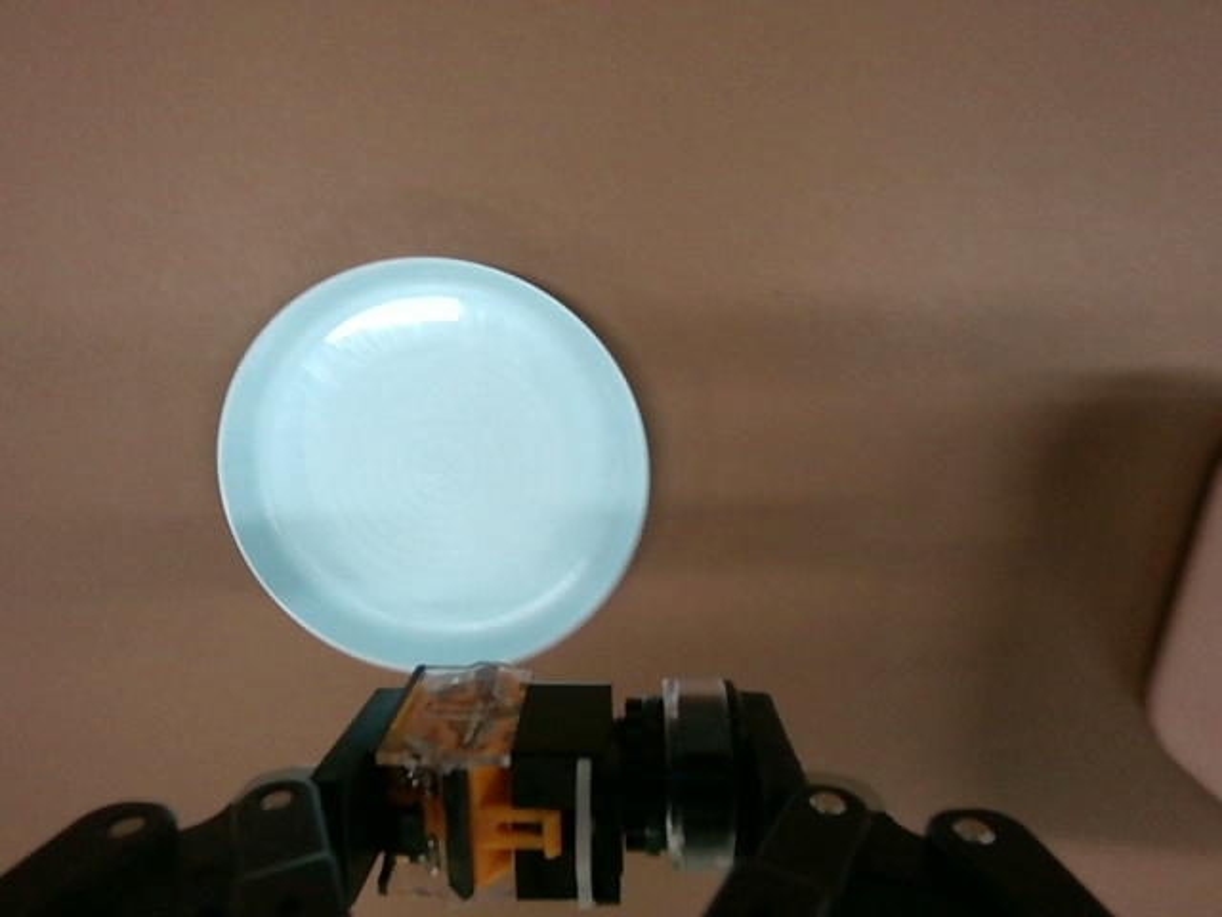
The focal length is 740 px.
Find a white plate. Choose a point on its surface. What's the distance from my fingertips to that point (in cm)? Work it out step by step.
Where the fingertips would meet: at (570, 746), depth ~ 16.4 cm
White plate: at (434, 457), depth ~ 33.6 cm
Ahead = object depth - fingertip depth = 33.6 - 16.4 = 17.2 cm
Right of the fingertips ~ -7.2 cm
Down from the fingertips ~ -6.6 cm
Straight-line distance = sqrt(ahead**2 + right**2 + down**2) = sqrt(17.2**2 + (-7.2)**2 + (-6.6)**2) = 19.8 cm
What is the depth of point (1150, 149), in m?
0.326
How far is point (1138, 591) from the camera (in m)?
0.373
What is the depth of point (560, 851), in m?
0.125
